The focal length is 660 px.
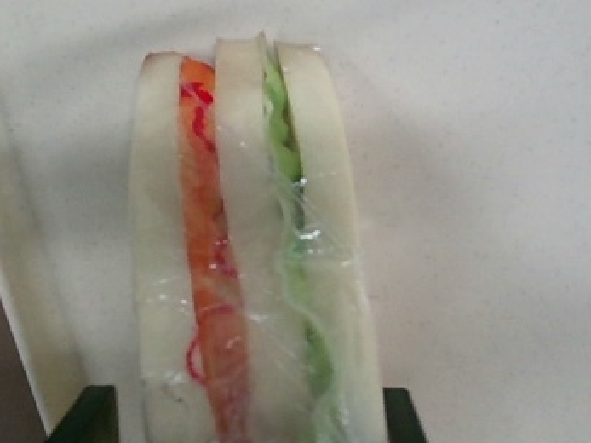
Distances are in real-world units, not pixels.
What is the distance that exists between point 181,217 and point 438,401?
0.107 m

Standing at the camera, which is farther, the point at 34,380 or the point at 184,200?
the point at 34,380

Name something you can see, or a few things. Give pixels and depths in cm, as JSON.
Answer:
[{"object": "sandwich", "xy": [247, 327], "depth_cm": 12.9}]

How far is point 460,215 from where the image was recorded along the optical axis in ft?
0.601

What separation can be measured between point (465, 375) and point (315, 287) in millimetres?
88

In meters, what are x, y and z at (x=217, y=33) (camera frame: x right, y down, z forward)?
(-0.021, -0.049, 0.172)

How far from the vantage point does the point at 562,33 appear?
166 mm

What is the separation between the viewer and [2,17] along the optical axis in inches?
6.87

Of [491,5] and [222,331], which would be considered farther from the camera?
[491,5]

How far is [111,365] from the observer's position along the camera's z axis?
205 mm

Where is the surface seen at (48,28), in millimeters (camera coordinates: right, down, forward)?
(-66, -52, 175)

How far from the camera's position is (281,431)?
0.122 metres

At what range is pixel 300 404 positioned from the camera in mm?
123

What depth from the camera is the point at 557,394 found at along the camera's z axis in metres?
0.198

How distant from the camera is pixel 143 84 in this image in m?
0.161

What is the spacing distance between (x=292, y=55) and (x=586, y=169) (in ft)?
0.278

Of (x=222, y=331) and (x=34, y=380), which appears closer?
(x=222, y=331)

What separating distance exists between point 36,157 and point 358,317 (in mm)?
108
